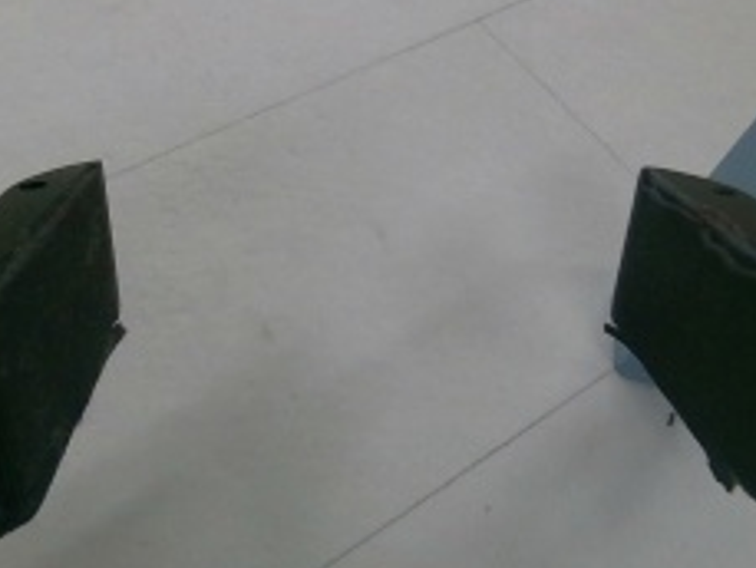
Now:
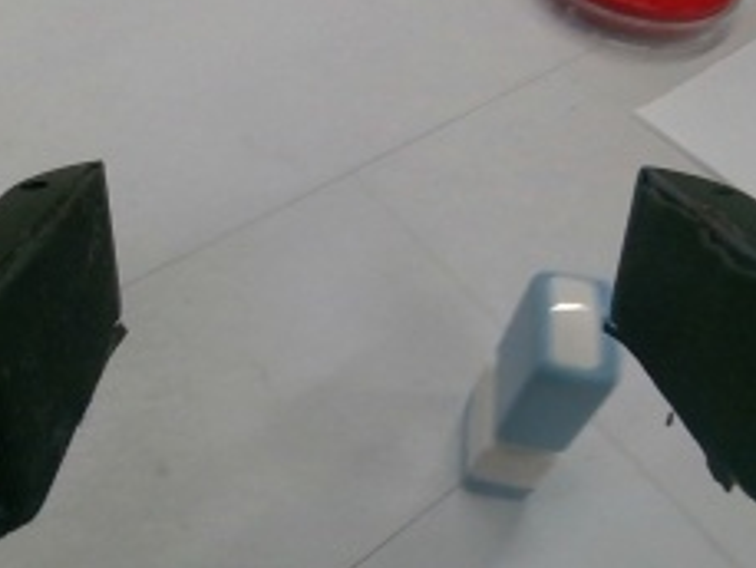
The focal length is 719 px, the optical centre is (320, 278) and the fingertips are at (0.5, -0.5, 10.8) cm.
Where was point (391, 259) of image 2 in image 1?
[527, 116]
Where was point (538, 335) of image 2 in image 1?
out of view
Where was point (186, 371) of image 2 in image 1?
[291, 226]
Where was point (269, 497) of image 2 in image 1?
[390, 368]
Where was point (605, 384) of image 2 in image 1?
out of view
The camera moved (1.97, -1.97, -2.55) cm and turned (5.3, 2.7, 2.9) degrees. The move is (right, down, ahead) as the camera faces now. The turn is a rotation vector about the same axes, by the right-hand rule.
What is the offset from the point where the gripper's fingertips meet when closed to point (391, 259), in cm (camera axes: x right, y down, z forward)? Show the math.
Same point in image 1: (527, 116)
Lens distortion: small
With the camera's turn undone = (527, 116) rotated by (-5.3, -2.7, -2.9) degrees = (481, 177)
Parallax in x = 481 - 391 = 90 px
Pixels from centre = 481 - 320 = 161 px
Depth = (focal length × move right - pixels from centre × move ahead) / parallax = (719 × 1.97 - 161 × (-2.55)) / 90 = (1416.43 - (-410.55)) / 90 = 1826.98 / 90 = 20.3 cm
Right of the camera = (x - centre x) × depth / focal length = (391 - 320) × 20.3 / 719 = 2.0 cm
Down from the camera = (y - centre y) × depth / focal length = (259 - 278) × 20.3 / 719 = -0.5 cm
From the fingertips = (right, down, depth) - fingertips = (2.0, -0.5, 20.3) - (0.5, -0.5, 10.8) = (1.5, 0.0, 9.5) cm
Is that point where the fingertips would close? no
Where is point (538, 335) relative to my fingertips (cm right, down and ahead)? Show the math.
Same point in image 1: out of view, so can't triangulate
Depth by eye ≈ 12.2 cm
Right of the camera = (x - centre x) × depth / focal length = (538 - 320) × 12.2 / 719 = 3.7 cm
Down from the camera = (y - centre y) × depth / focal length = (335 - 278) × 12.2 / 719 = 1.0 cm
From the fingertips = (right, down, depth) - fingertips = (3.7, 1.0, 12.2) - (0.5, -0.5, 10.8) = (3.2, 1.5, 1.4) cm
Is that point where the fingertips would close? no
